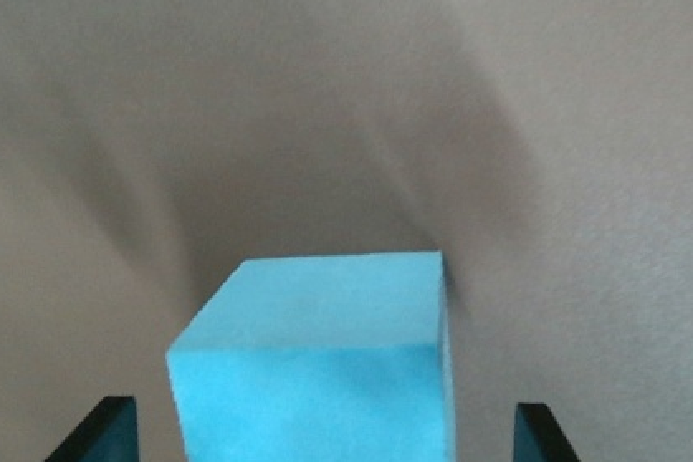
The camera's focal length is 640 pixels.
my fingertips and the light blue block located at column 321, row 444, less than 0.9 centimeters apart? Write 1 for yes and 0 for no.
0
